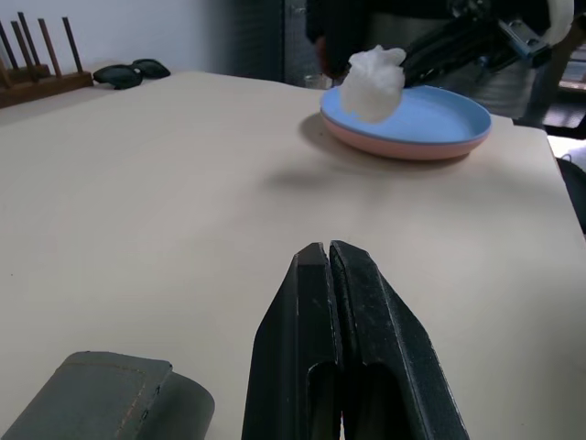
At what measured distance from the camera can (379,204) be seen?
11.21 inches

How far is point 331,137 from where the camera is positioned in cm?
39.9

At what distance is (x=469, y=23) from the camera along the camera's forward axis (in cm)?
23.5

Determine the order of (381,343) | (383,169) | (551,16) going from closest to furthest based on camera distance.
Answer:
1. (381,343)
2. (551,16)
3. (383,169)

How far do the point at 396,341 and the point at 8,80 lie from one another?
643 mm

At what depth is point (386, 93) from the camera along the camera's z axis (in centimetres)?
22.9

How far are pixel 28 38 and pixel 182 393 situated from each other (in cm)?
65.8

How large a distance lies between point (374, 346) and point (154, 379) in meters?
0.09

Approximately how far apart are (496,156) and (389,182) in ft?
0.48

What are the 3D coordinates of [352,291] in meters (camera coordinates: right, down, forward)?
(0.011, 0.014, 0.070)

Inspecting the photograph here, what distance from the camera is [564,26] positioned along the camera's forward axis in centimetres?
22.1

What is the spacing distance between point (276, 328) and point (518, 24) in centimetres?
25.8

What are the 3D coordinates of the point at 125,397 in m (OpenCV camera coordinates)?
(-0.054, 0.056, 0.114)

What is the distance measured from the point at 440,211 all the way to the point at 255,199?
0.14 m

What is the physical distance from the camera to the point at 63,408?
114mm

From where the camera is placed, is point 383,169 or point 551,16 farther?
point 383,169

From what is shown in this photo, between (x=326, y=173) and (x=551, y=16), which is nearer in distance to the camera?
(x=551, y=16)

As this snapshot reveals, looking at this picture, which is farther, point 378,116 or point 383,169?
point 383,169

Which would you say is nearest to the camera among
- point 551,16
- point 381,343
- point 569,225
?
point 381,343

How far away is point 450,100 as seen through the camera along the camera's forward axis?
0.45 m

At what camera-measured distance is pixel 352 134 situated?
1.168 ft

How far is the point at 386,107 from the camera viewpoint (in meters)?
0.24

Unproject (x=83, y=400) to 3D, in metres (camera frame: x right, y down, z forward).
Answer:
(-0.068, 0.058, 0.115)
